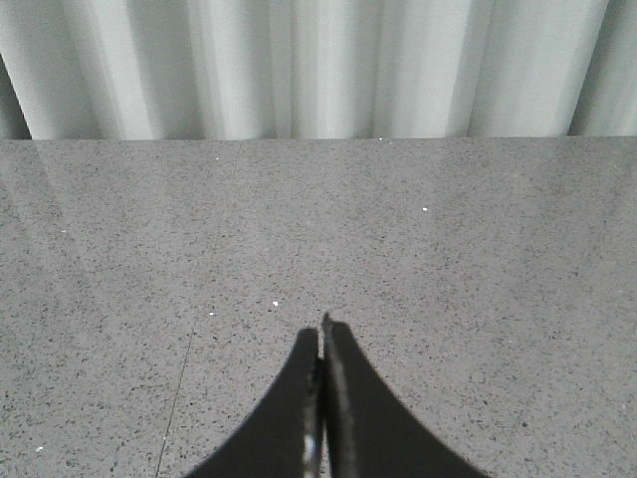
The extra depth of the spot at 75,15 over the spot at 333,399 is 50.3 cm.
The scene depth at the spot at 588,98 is 68.0 cm.
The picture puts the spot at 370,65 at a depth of 62.7 cm.
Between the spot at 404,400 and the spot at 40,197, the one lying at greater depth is the spot at 40,197.
